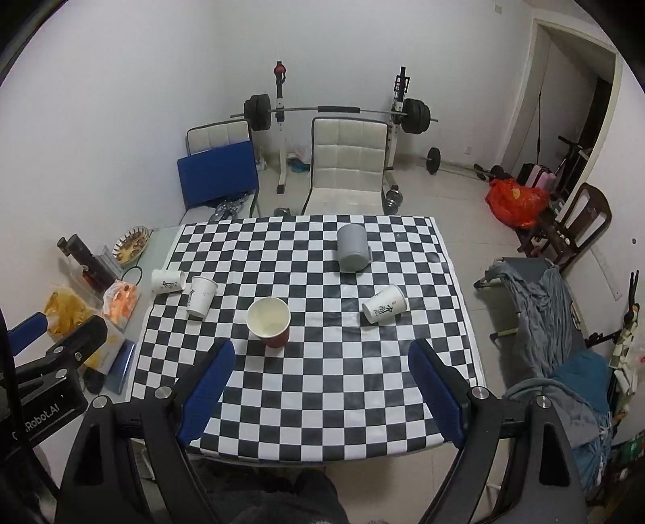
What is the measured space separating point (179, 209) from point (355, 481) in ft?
5.687

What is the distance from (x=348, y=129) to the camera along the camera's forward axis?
1163mm

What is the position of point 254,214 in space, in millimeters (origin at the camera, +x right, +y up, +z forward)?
(-428, 385, 1560)

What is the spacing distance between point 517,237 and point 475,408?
8.606 feet

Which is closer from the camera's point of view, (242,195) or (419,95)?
(242,195)

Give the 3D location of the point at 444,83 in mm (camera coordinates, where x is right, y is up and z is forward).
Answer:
(1226, 1873, 1683)

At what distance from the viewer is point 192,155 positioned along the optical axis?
46.29 inches

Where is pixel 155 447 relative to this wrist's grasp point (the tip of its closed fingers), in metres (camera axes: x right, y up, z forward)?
(-0.051, -0.016, -0.080)

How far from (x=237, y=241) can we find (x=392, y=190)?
157.4cm

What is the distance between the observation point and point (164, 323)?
0.584 metres

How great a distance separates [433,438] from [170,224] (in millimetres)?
1460

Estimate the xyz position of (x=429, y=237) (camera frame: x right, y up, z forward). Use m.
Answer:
(0.362, 0.120, 0.770)

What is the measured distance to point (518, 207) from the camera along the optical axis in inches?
66.97

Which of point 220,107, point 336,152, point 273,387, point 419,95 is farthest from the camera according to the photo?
point 419,95

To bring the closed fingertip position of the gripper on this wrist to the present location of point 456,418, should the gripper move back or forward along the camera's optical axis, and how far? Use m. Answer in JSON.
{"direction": "back", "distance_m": 0.062}

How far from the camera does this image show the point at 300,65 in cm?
161.6

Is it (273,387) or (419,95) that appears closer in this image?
(273,387)

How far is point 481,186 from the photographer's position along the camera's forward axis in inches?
92.08

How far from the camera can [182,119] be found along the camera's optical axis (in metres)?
1.114

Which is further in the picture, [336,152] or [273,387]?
[336,152]

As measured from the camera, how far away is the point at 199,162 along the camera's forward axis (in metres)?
1.209

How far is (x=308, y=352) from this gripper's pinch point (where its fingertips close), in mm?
451

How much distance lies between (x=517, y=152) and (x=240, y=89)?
3234mm

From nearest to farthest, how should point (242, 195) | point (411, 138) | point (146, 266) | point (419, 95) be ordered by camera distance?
point (146, 266) → point (242, 195) → point (419, 95) → point (411, 138)

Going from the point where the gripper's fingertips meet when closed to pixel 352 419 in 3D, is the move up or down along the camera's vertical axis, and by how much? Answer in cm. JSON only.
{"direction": "down", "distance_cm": 27.5}

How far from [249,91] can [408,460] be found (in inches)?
115.50

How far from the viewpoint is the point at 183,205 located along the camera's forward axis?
1.298 metres
